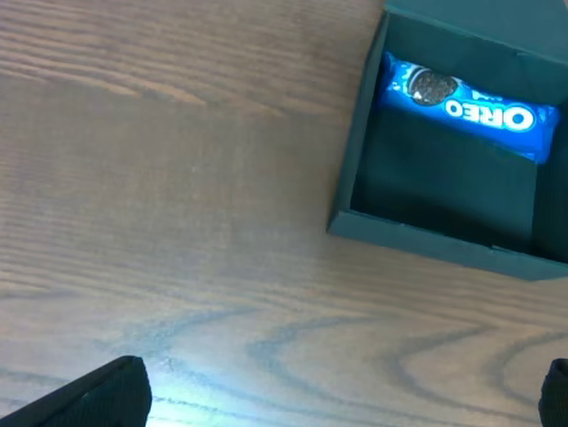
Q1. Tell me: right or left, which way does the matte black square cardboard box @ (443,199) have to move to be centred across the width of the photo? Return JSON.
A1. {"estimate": "left"}

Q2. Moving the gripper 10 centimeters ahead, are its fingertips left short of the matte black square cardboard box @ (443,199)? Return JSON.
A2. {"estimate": true}

